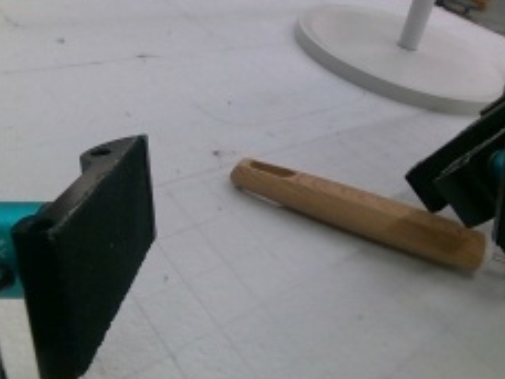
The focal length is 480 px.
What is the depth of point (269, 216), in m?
0.227
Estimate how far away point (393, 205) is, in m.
0.224
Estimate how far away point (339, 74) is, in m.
0.389
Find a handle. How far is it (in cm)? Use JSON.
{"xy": [342, 207], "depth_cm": 22.1}
